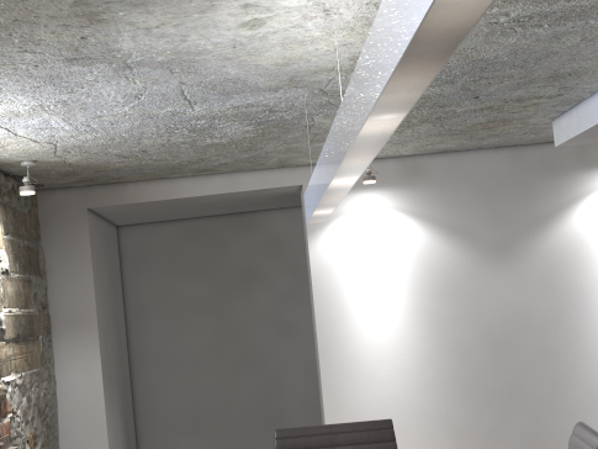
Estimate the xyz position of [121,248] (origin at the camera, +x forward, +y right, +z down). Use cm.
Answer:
(784, -128, 17)

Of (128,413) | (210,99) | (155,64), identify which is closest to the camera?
(155,64)

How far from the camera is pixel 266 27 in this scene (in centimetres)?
330

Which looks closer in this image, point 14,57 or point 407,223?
point 14,57

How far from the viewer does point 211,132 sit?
5064 mm

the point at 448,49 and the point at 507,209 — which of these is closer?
the point at 448,49

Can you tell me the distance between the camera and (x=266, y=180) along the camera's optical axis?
21.5 feet

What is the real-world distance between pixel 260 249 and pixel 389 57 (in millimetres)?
6329

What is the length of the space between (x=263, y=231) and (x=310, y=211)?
13.1 feet

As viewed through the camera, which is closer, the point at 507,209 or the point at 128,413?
the point at 507,209

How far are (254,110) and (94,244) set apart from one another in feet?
7.78

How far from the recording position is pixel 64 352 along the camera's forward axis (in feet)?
21.1

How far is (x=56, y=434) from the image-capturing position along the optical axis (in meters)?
6.26

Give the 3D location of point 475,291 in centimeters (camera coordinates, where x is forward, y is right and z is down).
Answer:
(654, 105, 40)

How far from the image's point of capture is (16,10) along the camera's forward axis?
9.39 feet

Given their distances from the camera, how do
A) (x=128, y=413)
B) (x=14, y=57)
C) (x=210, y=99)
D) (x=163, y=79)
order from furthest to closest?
(x=128, y=413) > (x=210, y=99) > (x=163, y=79) > (x=14, y=57)

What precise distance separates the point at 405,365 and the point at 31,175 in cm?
243

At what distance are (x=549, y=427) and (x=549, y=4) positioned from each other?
372 cm

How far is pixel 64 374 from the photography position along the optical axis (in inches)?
252

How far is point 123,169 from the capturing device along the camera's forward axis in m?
5.98

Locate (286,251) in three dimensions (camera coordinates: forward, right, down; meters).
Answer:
(7.88, -0.09, 0.19)

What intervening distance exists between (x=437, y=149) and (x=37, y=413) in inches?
107

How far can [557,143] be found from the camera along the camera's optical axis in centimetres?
570
